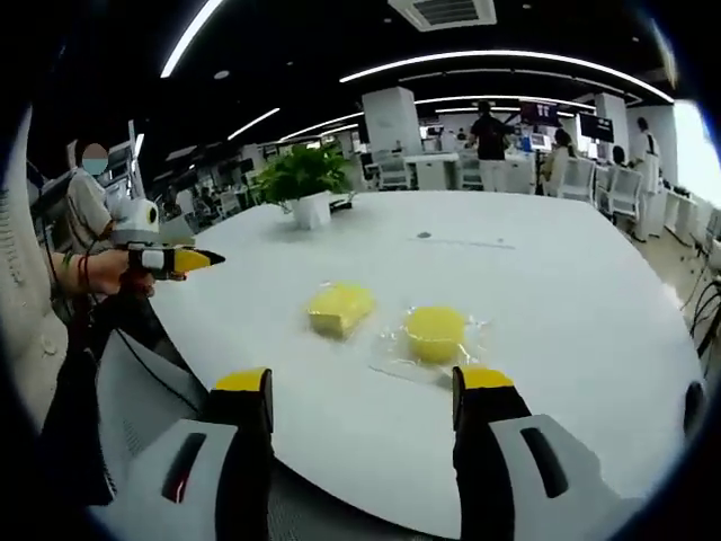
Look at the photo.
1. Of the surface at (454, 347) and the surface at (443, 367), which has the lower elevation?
the surface at (443, 367)
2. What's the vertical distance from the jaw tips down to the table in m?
0.146 m
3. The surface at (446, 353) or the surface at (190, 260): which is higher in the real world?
the surface at (190, 260)
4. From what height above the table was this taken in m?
0.254 m
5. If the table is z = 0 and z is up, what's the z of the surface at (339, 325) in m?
0.020 m
